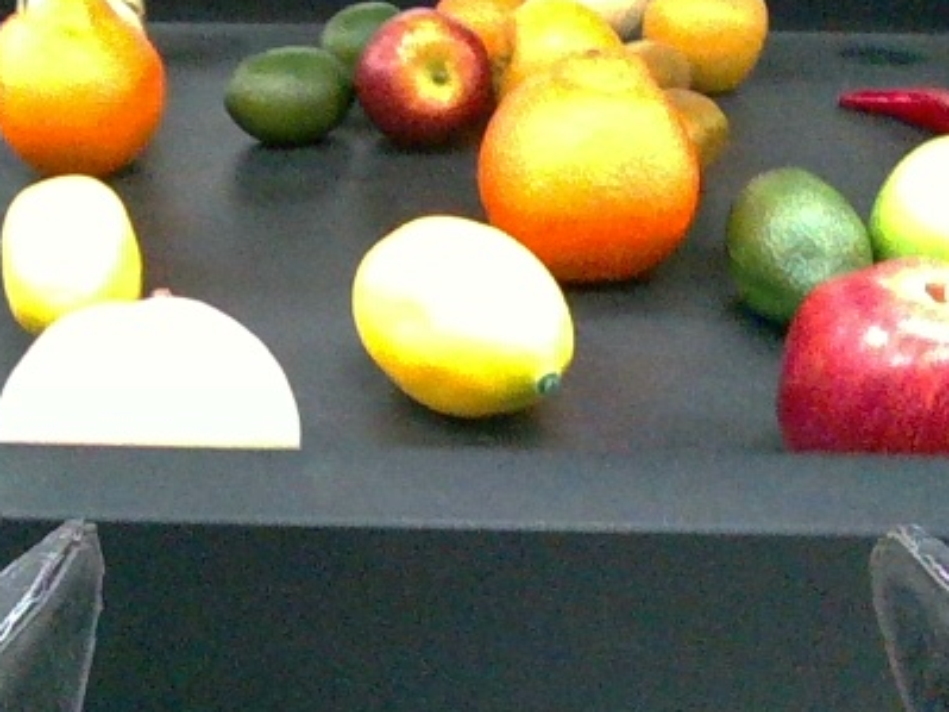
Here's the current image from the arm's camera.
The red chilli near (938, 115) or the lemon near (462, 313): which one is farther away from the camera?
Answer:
The red chilli
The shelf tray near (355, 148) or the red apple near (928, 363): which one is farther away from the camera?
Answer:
The shelf tray
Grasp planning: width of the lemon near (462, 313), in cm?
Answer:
Roughly 7.8 cm
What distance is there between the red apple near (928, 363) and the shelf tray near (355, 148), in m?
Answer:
Roughly 0.391 m
